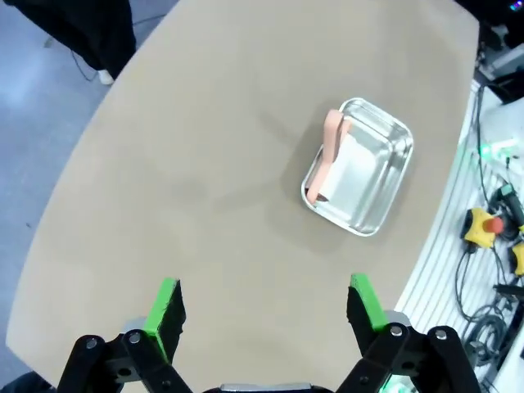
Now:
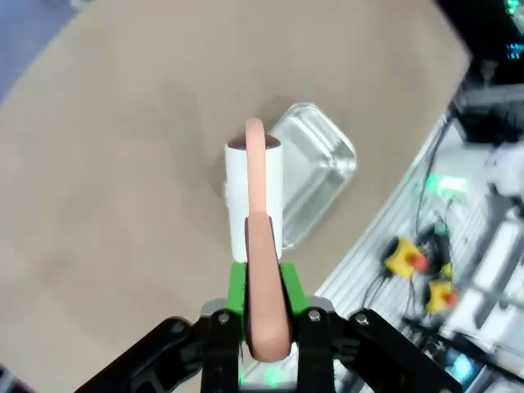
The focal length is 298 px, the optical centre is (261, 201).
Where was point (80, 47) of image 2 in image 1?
[132, 101]
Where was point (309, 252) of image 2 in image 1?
[395, 238]
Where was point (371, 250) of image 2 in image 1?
[450, 229]
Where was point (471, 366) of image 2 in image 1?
out of view
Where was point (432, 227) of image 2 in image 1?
[499, 191]
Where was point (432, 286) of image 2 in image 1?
[516, 251]
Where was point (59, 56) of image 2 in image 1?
[114, 113]
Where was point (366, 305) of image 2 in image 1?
[459, 287]
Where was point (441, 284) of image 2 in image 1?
[523, 246]
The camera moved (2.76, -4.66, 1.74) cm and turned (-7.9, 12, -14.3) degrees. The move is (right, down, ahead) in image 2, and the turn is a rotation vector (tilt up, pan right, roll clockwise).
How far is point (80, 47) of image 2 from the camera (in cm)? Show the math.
Same point in image 1: (132, 101)
Lens distortion: too large to triangulate
Depth by eye ≈ 33.8 cm
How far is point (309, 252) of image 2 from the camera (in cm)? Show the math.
Same point in image 1: (395, 238)
Lens distortion: too large to triangulate
Depth by eye ≈ 47.2 cm
